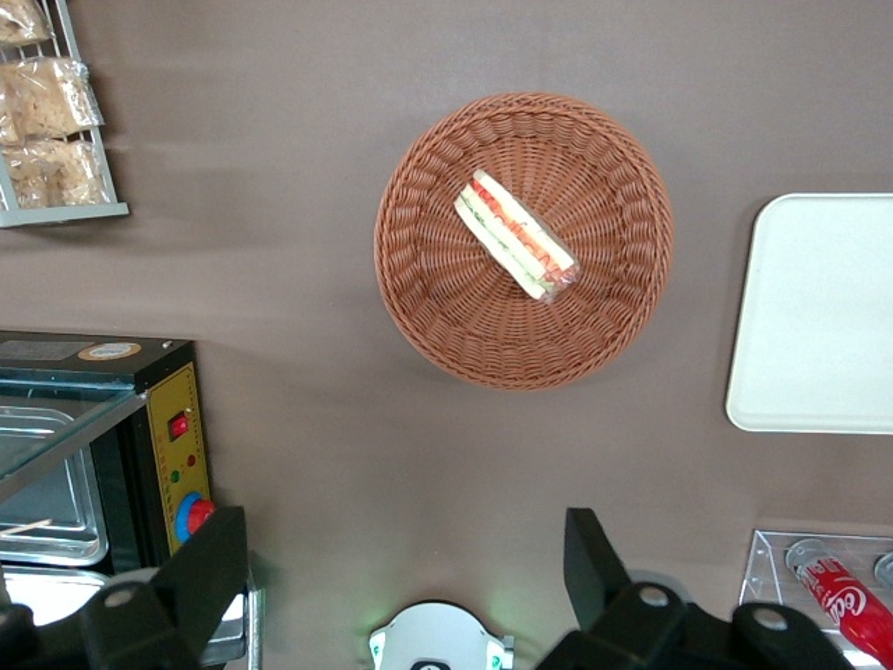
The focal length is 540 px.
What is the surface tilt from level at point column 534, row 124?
65°
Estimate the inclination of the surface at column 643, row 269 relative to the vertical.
28°
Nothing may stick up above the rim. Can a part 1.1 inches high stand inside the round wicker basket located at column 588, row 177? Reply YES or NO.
YES
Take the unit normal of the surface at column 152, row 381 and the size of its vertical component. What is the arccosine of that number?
89°
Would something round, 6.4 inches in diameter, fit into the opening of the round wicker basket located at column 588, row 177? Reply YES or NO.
YES
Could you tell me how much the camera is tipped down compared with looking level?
73°
